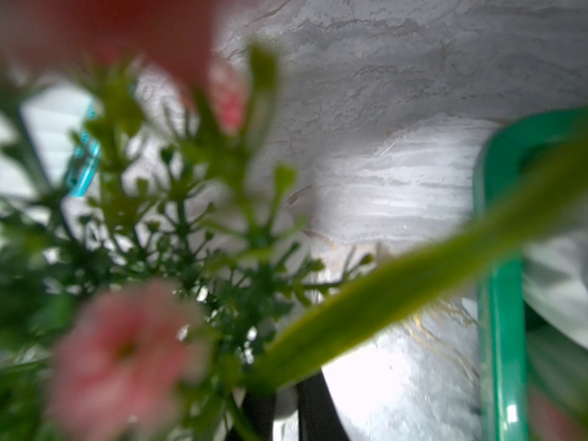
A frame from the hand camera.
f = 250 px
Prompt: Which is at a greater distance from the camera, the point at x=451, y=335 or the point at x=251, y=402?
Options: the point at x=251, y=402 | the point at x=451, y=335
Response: the point at x=451, y=335

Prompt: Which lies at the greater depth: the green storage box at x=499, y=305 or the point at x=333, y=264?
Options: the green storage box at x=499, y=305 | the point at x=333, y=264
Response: the point at x=333, y=264

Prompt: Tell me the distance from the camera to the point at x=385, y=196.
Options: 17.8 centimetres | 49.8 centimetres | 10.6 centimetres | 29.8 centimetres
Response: 17.8 centimetres

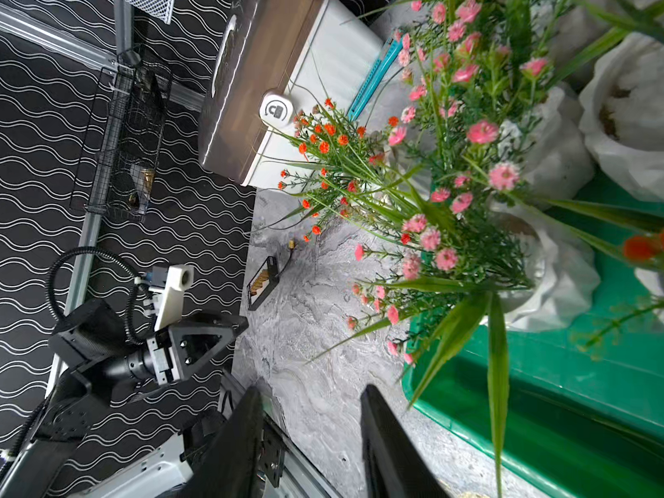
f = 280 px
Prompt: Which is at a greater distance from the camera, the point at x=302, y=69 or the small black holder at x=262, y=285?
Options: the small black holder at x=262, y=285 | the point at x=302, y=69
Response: the small black holder at x=262, y=285

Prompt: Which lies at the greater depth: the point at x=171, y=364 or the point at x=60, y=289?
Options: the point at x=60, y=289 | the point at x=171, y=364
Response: the point at x=60, y=289

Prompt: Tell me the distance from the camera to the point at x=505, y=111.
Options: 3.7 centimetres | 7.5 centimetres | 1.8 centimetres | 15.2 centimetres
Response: 15.2 centimetres

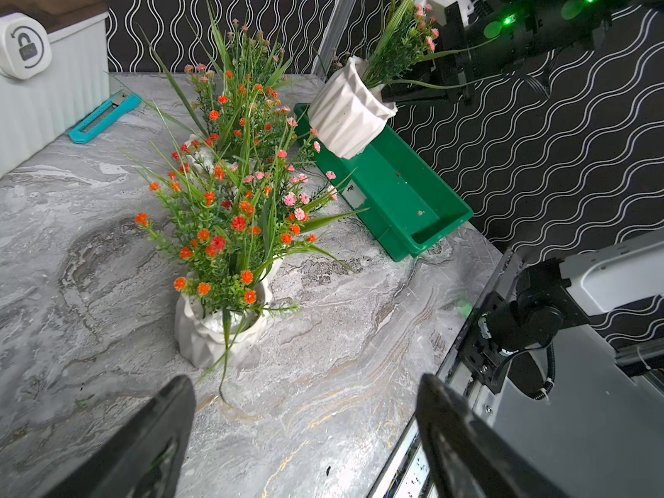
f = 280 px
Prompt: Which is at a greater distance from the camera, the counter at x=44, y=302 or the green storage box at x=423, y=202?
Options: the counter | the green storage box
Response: the green storage box

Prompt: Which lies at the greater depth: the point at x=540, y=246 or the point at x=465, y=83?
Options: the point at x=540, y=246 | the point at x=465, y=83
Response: the point at x=540, y=246

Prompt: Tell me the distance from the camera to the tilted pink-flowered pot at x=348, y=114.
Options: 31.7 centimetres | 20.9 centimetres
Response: 31.7 centimetres

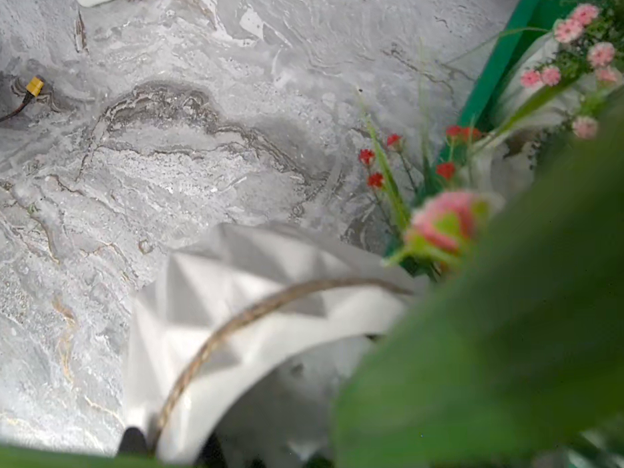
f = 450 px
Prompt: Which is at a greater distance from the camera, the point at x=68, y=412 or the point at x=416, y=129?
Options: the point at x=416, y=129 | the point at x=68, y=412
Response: the point at x=416, y=129

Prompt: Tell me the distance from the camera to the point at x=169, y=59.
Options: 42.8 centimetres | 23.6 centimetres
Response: 42.8 centimetres

